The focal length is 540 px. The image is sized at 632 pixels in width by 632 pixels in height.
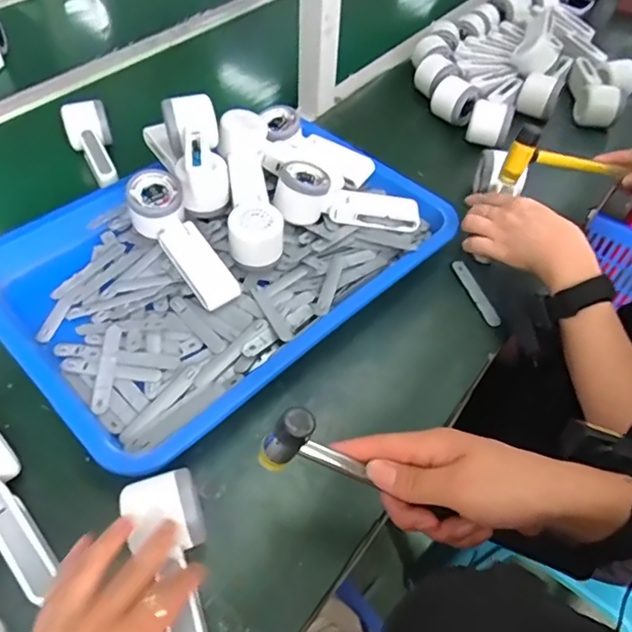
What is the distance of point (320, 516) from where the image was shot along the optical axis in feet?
1.437

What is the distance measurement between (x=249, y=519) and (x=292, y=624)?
8.6 cm

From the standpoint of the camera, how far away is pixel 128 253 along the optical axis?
0.611 meters

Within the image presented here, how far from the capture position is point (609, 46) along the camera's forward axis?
1.164 m

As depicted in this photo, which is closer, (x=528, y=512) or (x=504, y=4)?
(x=528, y=512)

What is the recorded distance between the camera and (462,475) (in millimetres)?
335

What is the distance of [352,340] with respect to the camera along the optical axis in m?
0.572

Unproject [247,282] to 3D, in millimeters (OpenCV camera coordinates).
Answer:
(-76, -36, 590)

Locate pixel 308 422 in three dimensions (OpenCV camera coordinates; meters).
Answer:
(-0.005, 0.068, 0.342)

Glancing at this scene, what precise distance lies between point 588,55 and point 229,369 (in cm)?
83.7

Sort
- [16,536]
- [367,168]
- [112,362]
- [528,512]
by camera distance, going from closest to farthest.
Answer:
[528,512] < [16,536] < [112,362] < [367,168]

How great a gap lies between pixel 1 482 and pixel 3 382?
0.421 feet

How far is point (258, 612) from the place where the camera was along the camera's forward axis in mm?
393

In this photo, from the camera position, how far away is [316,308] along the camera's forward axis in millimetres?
568

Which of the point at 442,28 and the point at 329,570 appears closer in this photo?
the point at 329,570

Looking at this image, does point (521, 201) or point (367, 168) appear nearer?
point (521, 201)

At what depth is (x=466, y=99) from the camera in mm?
825

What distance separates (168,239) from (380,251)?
234 mm

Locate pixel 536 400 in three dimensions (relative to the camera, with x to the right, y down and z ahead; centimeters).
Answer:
(21.5, 8.3, 52.8)

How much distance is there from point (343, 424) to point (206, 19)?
2.889ft

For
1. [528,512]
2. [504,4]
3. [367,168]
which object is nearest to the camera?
[528,512]

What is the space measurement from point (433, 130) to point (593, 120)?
0.247 m

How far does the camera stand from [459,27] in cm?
95.3
